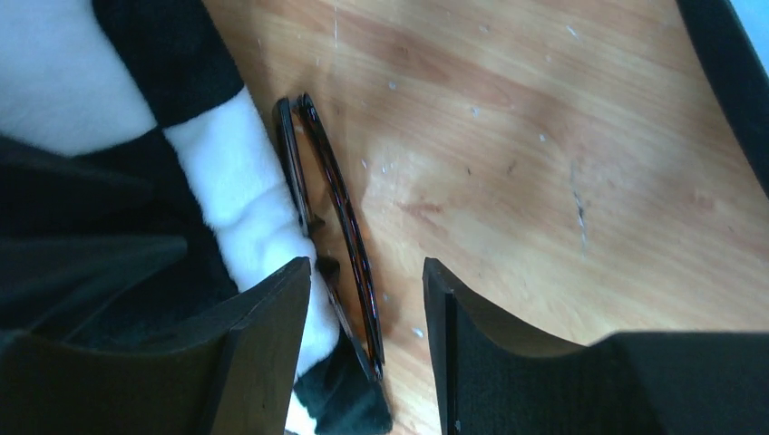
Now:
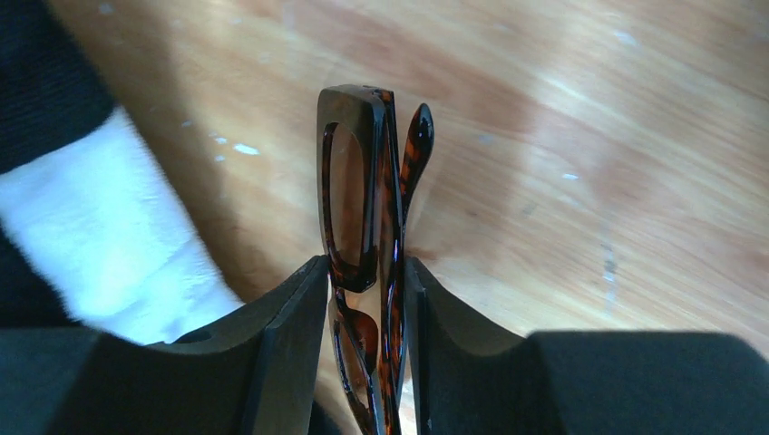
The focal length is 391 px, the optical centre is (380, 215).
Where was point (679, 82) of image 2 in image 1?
[614, 60]
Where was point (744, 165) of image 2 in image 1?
[672, 121]
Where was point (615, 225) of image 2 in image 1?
[580, 176]
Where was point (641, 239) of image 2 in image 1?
[602, 187]
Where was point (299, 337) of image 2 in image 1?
on the gripper
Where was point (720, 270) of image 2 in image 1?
[668, 211]
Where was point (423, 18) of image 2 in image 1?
[428, 26]
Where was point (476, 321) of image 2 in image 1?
on the gripper
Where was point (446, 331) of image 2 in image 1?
on the gripper
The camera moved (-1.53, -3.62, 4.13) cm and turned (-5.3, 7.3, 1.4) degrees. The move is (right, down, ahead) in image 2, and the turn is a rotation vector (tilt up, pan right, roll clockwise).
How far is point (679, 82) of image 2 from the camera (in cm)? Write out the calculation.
Match in image 1: (614, 60)
Lens distortion: small
Corrected for the turn = (614, 60) rotated by (5.3, -7.3, -1.4) degrees = (555, 23)
Shift in x = 555 - 679 = -124 px
Pixels from centre = 555 - 380 = 175 px
Depth = (focal length × move right - pixels from centre × move ahead) / shift = (391 × (-1.53) - 175 × 4.13) / (-124) = (-598.23 - 722.75) / (-124) = -1320.98 / (-124) = 10.7 cm
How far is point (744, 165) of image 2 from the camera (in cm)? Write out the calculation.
Match in image 1: (672, 121)
Lens distortion: small
Corrected for the turn = (672, 121) rotated by (5.3, -7.3, -1.4) degrees = (605, 85)
Shift in x = 605 - 744 = -139 px
Pixels from centre = 605 - 380 = 225 px
Depth = (focal length × move right - pixels from centre × move ahead) / shift = (391 × (-1.53) - 225 × 4.13) / (-139) = (-598.23 - 929.25) / (-139) = -1527.48 / (-139) = 11.0 cm
